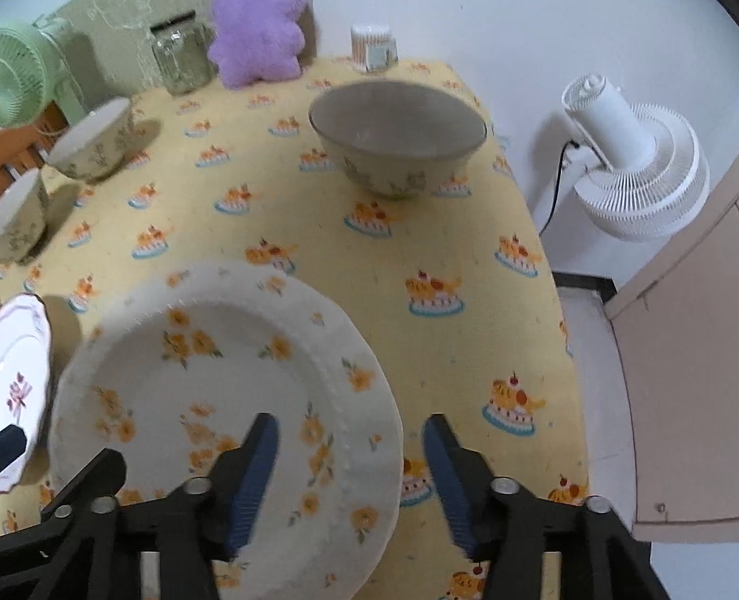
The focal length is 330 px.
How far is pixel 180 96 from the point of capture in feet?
1.253

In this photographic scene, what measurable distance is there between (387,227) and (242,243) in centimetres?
10.8

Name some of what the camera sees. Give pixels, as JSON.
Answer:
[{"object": "white fan", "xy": [632, 168]}]

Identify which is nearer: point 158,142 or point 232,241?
point 232,241

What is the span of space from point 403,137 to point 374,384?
0.211 metres

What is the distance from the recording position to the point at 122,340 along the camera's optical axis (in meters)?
0.153

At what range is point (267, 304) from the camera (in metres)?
0.162

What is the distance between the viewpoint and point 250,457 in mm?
85

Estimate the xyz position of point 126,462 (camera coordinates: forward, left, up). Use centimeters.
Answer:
(13.5, 13.9, -9.0)

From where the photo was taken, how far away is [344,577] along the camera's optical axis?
10.0cm

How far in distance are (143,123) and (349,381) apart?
48.2 centimetres

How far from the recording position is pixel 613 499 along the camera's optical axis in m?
0.717

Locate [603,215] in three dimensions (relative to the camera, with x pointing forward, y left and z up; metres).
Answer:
(0.425, -0.375, 0.146)

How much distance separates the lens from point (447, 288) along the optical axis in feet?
0.715

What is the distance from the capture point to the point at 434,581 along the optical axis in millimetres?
128

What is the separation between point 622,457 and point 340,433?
3.877 feet

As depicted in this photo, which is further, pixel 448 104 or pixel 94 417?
pixel 448 104

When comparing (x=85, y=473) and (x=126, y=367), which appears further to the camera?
(x=126, y=367)
